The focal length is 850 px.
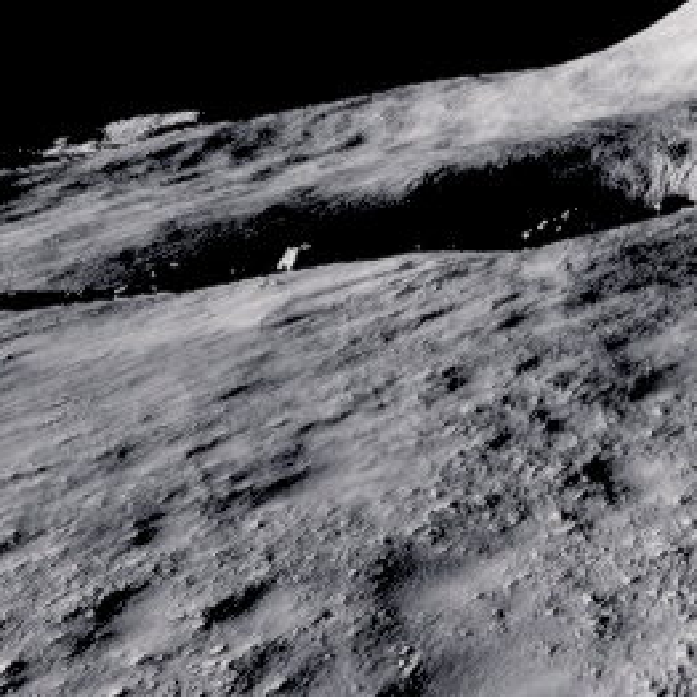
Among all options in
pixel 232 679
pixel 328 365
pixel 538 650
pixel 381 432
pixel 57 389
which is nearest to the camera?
pixel 538 650

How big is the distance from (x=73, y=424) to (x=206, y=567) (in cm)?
619

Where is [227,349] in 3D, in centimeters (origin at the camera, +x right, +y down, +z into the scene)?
(-204, 12, 1549)

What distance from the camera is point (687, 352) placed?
9.87 metres

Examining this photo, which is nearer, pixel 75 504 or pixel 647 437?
pixel 647 437

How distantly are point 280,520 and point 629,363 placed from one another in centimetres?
484

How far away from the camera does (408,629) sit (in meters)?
5.40

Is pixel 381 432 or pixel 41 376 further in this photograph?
pixel 41 376

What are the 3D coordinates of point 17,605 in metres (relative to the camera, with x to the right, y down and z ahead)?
(-2.57, 2.06, 6.93)

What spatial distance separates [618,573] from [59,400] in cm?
1077

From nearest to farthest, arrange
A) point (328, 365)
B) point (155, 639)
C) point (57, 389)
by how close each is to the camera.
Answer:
point (155, 639)
point (328, 365)
point (57, 389)

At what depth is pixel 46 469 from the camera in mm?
10467

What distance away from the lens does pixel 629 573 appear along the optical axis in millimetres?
5518

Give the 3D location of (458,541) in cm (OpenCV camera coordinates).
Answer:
(88, 154, 653)

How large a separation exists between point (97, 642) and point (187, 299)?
675 inches

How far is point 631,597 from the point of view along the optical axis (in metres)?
5.23

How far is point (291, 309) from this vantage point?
1804cm

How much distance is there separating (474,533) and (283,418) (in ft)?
14.8

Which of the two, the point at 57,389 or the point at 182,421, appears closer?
the point at 182,421

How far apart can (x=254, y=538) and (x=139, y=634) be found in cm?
150

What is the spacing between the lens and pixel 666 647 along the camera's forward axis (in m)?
4.61

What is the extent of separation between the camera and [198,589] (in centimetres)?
654

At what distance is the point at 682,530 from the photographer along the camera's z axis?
5.90 metres
